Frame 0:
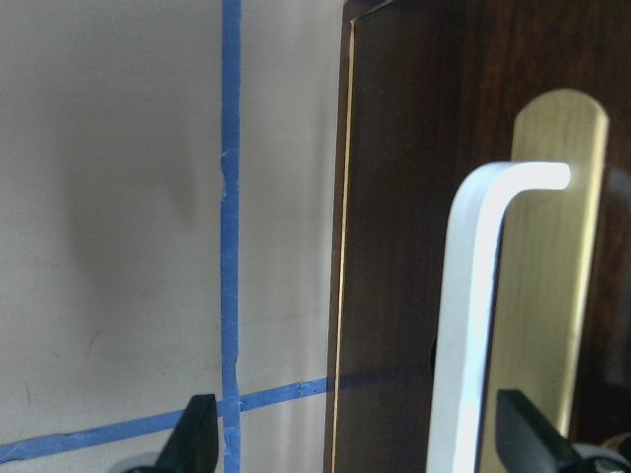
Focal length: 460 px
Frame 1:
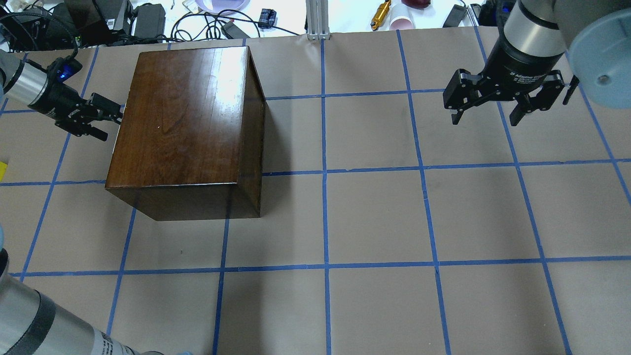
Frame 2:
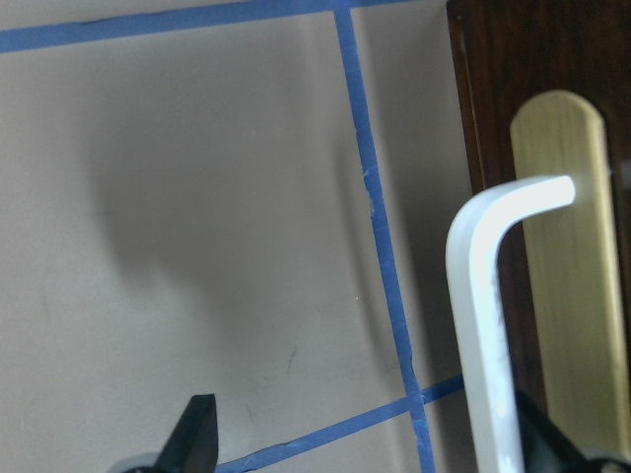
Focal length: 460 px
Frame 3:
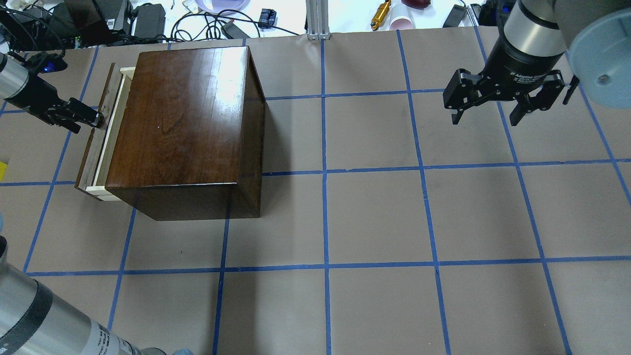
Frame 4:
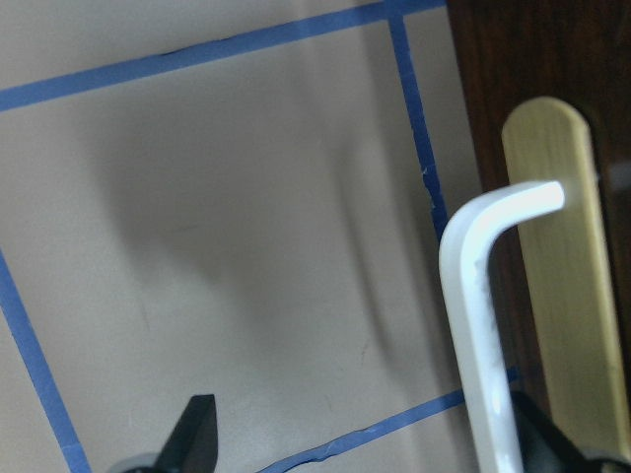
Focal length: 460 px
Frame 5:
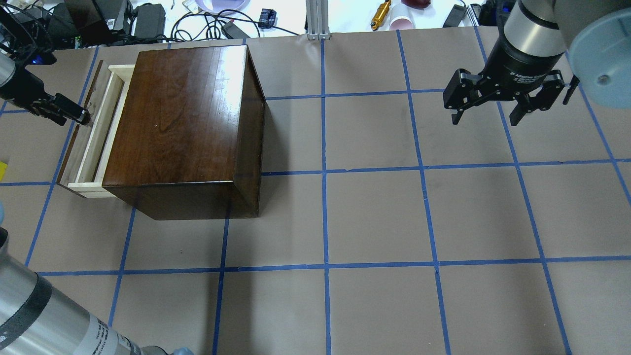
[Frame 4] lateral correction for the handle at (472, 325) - right
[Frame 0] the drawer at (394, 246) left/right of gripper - right
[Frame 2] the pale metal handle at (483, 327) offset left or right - right by 4.1 cm
